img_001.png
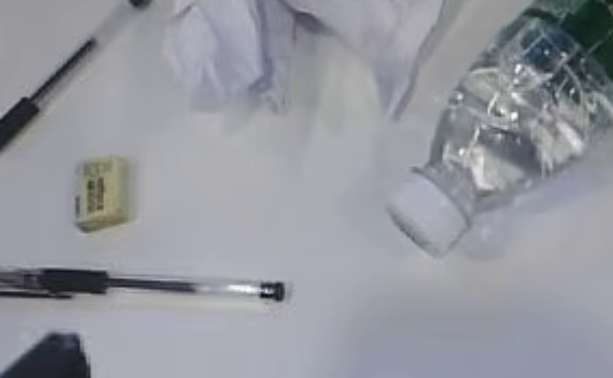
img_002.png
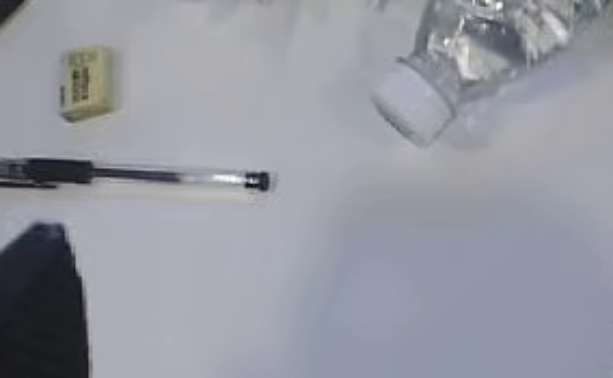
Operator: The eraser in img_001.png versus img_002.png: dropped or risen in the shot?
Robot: Dropped
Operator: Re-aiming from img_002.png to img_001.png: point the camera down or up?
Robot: Up
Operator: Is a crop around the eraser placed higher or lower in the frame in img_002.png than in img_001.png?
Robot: Higher
